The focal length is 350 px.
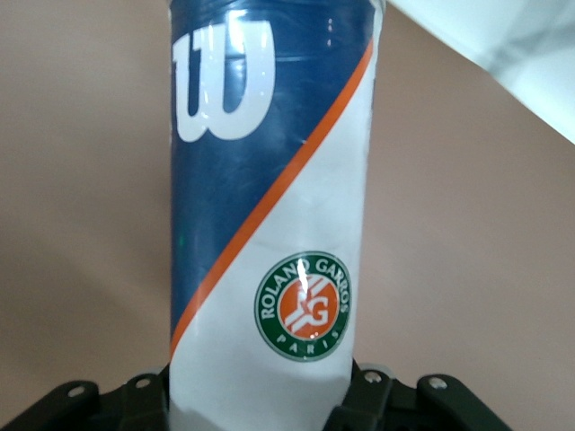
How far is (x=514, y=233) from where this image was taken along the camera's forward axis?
1.239 ft

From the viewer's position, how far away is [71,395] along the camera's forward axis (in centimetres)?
10.4

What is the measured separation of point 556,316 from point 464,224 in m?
0.15

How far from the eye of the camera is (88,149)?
0.37m

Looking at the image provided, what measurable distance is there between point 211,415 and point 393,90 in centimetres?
36.1

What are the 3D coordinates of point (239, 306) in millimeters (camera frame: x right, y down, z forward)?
(-14, 26, 100)

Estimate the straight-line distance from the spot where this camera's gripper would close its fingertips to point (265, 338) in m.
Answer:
0.07

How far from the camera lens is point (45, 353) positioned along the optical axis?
371 millimetres

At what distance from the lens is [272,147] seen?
0.10 m

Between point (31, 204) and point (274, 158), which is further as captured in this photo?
point (31, 204)

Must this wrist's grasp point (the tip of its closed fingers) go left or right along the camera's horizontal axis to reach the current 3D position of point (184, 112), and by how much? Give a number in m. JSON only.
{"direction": "left", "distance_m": 0.021}

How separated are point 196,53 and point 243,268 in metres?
0.06

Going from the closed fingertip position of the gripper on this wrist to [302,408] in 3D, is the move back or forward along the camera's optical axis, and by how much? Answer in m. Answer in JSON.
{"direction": "back", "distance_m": 0.060}

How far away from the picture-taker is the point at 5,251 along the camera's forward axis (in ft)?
1.21

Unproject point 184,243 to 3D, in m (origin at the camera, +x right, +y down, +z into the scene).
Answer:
(-0.032, 0.008, 0.106)

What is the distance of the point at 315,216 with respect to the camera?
9.9cm

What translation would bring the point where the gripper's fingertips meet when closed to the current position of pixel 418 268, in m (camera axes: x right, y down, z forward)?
(0.150, -0.003, 0.213)

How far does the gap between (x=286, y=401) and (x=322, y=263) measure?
4.2cm

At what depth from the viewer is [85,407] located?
3.92 inches

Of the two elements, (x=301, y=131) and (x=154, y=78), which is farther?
(x=154, y=78)

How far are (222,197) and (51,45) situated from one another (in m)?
0.40

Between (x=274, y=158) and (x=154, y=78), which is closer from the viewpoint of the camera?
(x=274, y=158)

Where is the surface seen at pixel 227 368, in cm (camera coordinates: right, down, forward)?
(-1.8, 4.5, 10.2)

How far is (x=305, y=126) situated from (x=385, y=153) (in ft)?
0.98

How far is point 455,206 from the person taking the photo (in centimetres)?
37.6
